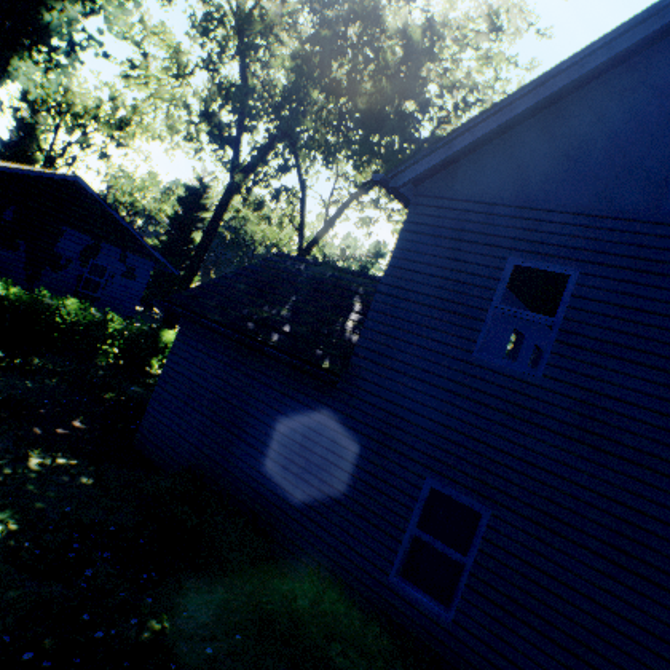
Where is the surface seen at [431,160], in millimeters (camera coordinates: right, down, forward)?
(1577, -2859, 8278)

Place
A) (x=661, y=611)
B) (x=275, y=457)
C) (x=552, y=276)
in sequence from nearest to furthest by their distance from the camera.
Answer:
(x=661, y=611) → (x=275, y=457) → (x=552, y=276)

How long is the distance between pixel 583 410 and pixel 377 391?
3105 mm

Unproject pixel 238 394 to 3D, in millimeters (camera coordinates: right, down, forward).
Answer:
(-1947, 1199, 10329)

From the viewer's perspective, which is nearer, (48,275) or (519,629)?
(519,629)

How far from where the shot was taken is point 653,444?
6069 millimetres

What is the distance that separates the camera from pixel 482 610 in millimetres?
6737

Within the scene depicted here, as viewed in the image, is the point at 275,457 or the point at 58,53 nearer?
the point at 275,457

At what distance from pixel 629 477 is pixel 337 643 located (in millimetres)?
4008

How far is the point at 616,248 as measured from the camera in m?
6.81

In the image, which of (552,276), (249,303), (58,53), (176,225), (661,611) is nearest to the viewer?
(661,611)

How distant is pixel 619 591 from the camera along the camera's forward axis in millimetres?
5933

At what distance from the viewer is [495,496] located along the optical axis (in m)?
6.97

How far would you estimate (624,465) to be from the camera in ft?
20.3

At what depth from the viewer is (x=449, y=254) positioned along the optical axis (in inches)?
326

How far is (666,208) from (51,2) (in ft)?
75.6

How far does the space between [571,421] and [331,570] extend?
4.34 metres

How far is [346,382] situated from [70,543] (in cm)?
469

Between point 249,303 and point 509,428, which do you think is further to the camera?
point 249,303

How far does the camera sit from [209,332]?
1134 cm

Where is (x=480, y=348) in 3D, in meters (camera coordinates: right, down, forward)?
(2.18, 0.20, 7.63)

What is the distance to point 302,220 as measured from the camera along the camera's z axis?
2887cm

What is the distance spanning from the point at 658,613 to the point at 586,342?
316cm
